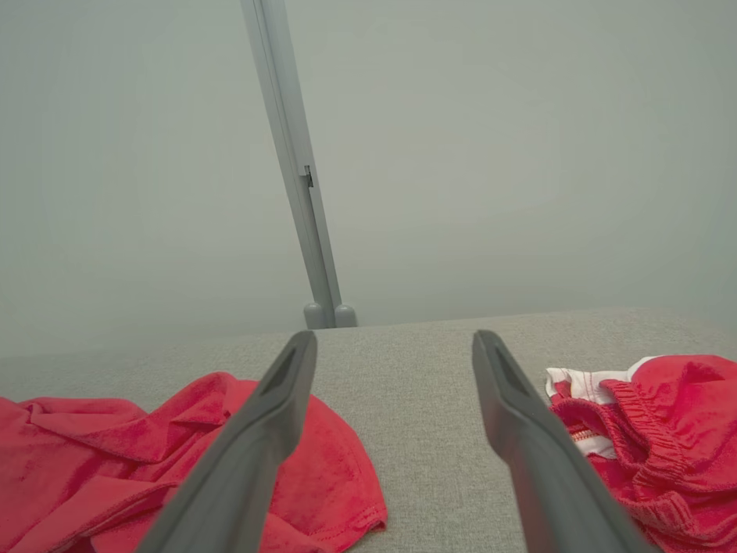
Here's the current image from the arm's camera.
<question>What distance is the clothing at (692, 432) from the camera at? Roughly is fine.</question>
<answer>8 inches.</answer>
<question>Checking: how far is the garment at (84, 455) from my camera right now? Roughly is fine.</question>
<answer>9 inches.</answer>
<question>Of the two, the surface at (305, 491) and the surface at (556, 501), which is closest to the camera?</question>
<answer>The surface at (556, 501).</answer>
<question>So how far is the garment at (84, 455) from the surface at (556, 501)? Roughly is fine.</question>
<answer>11 inches.</answer>
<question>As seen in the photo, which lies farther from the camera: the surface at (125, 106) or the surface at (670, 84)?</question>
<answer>The surface at (125, 106).</answer>
